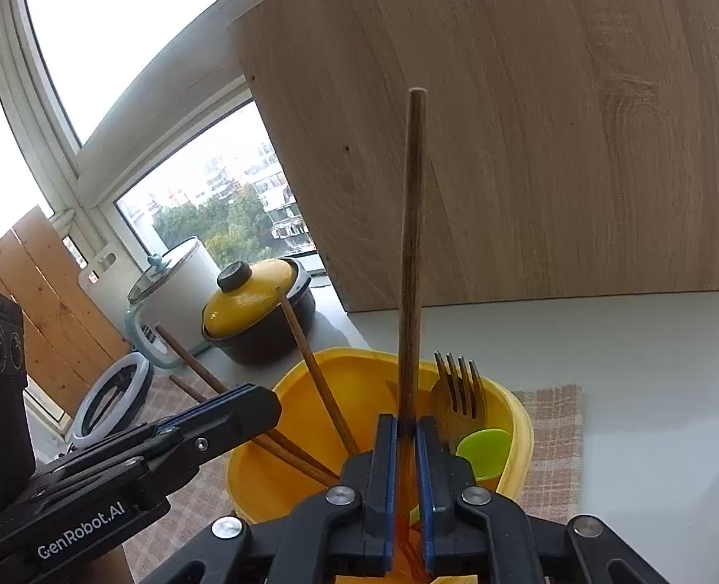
Prompt: Tell which is farther away: the spot at (399, 257) or the spot at (478, 399).
Response: spot at (399, 257)

Prompt: What's the additional depth of the spot at (284, 197) compared with the spot at (476, 83) (centimeters)? Number only.
Response: 31.6

Prompt: The spot at (386, 500): more than 10 cm from the lens or not?
Response: No

Prompt: closest to cam between the spot at (460, 534) and the spot at (261, 328)?
Response: spot at (460, 534)

Prompt: Could you tell me how far apart the spot at (399, 257) and the spot at (261, 328) really are (centimeters)? Number only.
Response: 18.4

Prompt: The spot at (284, 197) is how far from the spot at (386, 500) (centimeters)? Number only.
Response: 57.1

Prompt: Distance from the spot at (478, 399) to the spot at (476, 83) (centimeters)? Number only.
Response: 26.9

